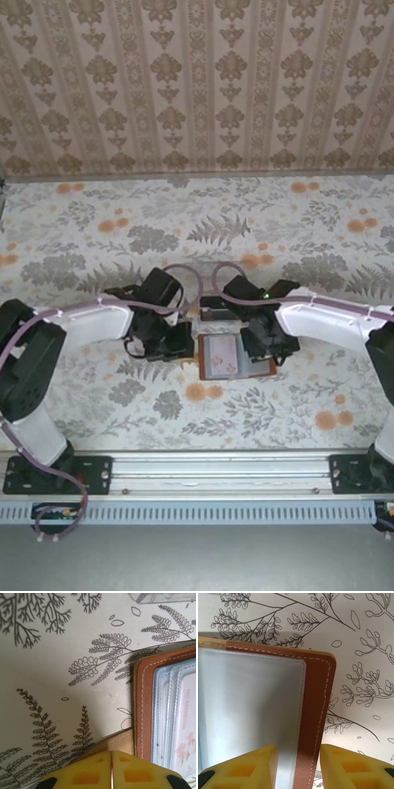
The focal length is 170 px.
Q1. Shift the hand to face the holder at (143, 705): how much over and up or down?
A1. You'd go 0.017 metres right and 0.029 metres up.

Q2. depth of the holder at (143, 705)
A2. Roughly 0.089 metres.

